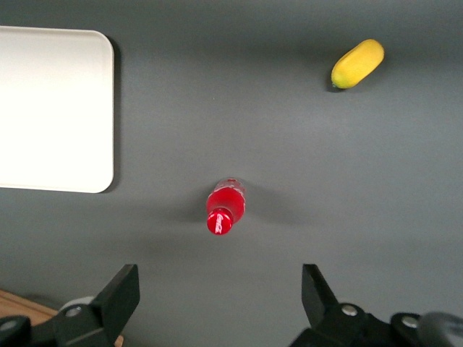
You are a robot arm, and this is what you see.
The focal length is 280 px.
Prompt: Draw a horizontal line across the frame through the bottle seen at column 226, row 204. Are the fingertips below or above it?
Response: below

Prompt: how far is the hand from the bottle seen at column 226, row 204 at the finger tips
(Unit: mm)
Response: 178mm

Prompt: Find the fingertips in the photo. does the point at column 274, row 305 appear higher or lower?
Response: lower

